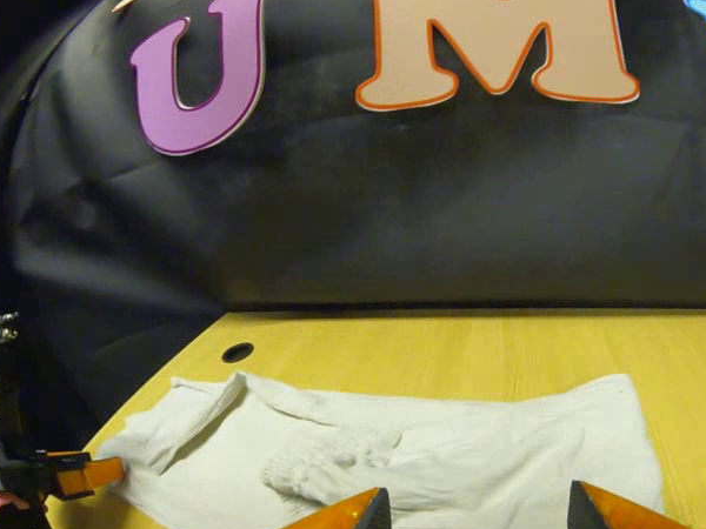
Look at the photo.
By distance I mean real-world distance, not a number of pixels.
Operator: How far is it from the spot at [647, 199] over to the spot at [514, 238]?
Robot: Estimated: 0.206 m.
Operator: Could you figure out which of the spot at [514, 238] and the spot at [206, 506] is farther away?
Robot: That would be the spot at [514, 238].
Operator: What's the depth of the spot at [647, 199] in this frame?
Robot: 0.395 m or so.
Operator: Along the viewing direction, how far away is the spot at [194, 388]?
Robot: Approximately 0.520 m.
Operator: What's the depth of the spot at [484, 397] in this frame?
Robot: 0.368 m, roughly.
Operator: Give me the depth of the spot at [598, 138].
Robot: Somewhere near 0.397 m.
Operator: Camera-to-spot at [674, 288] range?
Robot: 0.422 m or so.
